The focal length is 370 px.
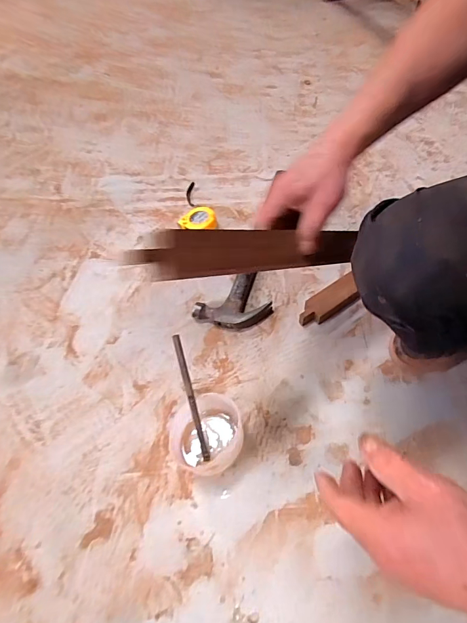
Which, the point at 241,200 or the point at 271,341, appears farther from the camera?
the point at 241,200

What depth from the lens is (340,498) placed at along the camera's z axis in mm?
306

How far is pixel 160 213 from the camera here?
32.45 inches

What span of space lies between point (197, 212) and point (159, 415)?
398 millimetres

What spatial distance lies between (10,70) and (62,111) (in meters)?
0.33

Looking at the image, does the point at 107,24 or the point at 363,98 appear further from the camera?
the point at 107,24

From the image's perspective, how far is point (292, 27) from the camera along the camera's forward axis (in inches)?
48.32

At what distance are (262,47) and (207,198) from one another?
0.75 meters

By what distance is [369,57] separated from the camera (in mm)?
1081

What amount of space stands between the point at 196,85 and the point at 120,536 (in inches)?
42.80

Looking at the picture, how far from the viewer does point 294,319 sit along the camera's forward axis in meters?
0.67

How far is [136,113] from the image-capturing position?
3.306 feet

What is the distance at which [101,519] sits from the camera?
571mm

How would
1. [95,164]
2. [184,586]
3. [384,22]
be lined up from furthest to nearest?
[384,22]
[95,164]
[184,586]

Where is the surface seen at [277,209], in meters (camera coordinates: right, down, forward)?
(0.048, -0.111, 0.369)

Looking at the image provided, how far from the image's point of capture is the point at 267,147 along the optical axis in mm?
902

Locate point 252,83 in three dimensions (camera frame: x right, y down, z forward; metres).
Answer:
(0.065, -0.723, 1.062)

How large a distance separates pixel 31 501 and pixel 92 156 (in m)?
0.74

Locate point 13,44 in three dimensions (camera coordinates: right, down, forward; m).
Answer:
(-0.738, -0.927, 1.244)

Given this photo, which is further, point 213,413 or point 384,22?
point 384,22

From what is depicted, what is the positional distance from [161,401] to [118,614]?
243mm

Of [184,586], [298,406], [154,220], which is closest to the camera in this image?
[184,586]

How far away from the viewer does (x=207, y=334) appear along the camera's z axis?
679mm
